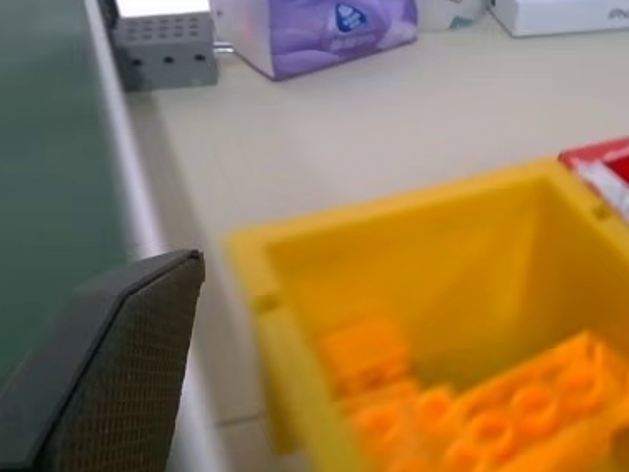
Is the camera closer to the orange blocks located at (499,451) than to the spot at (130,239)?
yes

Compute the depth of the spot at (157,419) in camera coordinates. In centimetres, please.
8.5 centimetres.

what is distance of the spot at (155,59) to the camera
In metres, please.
That's 0.433 metres.

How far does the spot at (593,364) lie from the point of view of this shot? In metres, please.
Roughly 0.197 metres from the viewpoint.

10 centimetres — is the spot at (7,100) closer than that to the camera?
no

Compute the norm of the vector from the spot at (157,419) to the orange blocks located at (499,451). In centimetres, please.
Just about 11.0 centimetres.

